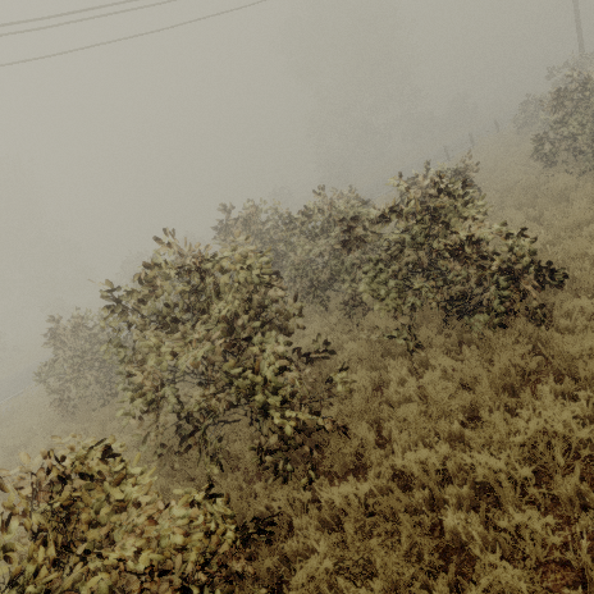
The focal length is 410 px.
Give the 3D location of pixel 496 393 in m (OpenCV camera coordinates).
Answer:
(2.67, 1.32, 5.70)

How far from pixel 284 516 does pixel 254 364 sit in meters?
2.06

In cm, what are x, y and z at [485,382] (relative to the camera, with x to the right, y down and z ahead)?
(242, 112, 545)

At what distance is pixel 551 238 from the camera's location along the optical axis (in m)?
8.97

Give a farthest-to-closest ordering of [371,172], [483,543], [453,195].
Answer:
[371,172]
[453,195]
[483,543]

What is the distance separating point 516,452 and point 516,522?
0.77m

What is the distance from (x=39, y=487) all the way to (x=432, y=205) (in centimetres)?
629

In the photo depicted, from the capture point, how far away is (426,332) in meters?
7.44

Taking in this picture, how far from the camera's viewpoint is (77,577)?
103 inches

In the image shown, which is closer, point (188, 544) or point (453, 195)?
point (188, 544)

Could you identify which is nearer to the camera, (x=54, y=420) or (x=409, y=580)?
(x=409, y=580)

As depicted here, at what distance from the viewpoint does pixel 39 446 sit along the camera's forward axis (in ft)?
33.1

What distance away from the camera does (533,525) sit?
3677 mm

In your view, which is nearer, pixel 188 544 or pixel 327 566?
pixel 188 544

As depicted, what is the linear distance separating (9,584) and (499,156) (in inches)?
892

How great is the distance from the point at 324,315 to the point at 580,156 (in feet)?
35.6

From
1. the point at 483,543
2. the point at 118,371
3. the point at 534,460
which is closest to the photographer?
the point at 483,543

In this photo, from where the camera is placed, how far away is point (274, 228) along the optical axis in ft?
41.9

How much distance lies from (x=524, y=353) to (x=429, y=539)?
3.85m
